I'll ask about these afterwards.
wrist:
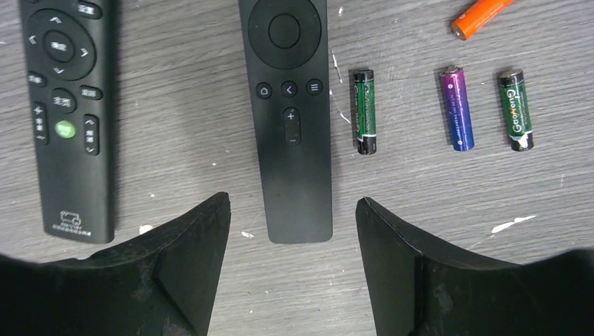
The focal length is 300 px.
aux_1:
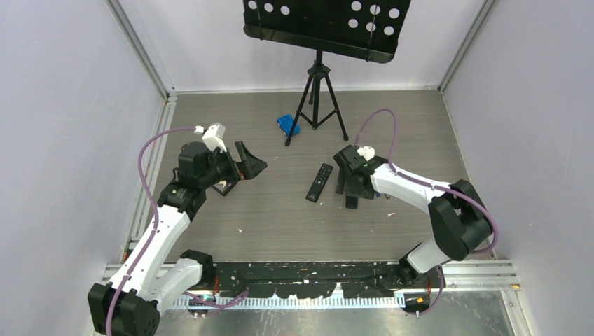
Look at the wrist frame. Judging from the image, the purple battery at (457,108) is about 4.4 centimeters long.
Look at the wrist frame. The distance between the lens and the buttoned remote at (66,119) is 14.9 centimeters.
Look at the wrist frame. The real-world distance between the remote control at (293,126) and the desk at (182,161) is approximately 7.0 centimeters.
